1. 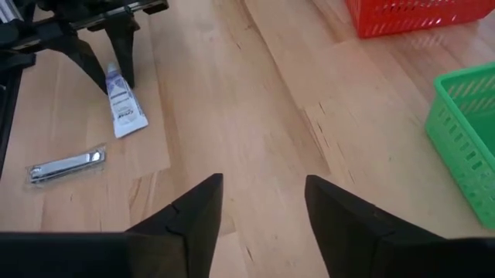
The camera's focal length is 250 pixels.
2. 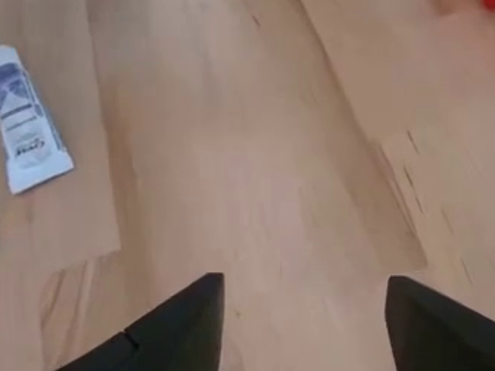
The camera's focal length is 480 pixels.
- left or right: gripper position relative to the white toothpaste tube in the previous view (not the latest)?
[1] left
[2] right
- [2] right
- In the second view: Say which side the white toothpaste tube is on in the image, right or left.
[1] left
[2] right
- [1] left
